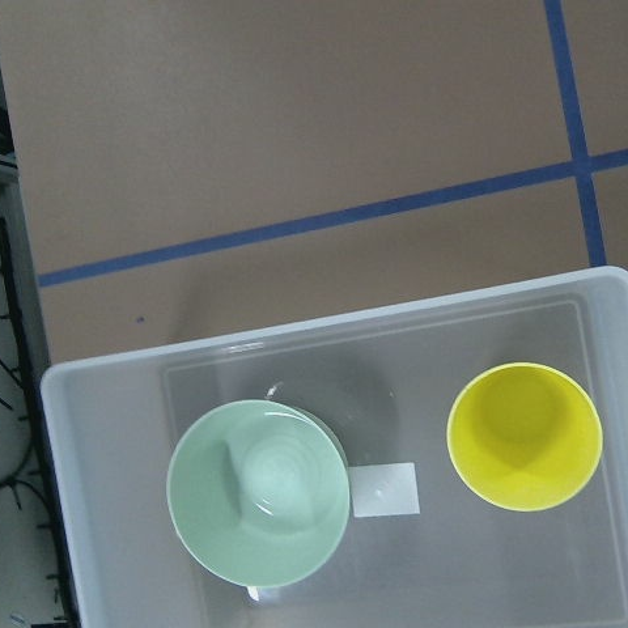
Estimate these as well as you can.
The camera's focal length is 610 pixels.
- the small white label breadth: 44 mm
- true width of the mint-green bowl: 115 mm
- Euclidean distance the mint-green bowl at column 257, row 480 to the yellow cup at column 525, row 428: 186 mm
